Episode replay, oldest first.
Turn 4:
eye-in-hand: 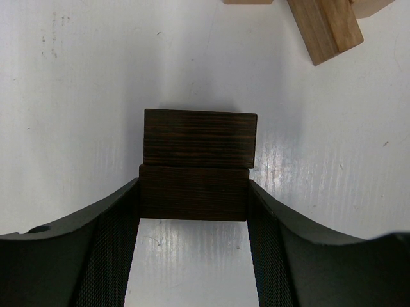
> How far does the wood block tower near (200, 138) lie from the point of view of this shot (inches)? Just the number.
5.2
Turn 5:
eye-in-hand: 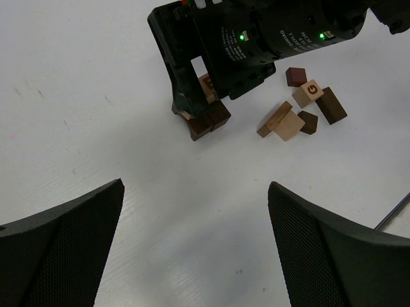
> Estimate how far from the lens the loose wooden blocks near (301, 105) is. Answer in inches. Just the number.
16.4
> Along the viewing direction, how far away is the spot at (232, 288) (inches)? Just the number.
12.6
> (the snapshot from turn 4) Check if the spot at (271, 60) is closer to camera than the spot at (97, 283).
No.
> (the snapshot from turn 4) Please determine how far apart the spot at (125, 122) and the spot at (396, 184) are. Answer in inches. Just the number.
7.3
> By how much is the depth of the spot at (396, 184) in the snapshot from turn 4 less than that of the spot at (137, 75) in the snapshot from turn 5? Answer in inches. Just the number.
8.2
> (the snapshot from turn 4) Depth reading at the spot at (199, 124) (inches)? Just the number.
5.1
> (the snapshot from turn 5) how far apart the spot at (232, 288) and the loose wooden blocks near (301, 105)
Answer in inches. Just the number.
11.7
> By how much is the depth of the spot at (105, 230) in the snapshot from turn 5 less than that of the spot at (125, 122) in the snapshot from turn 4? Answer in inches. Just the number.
1.4
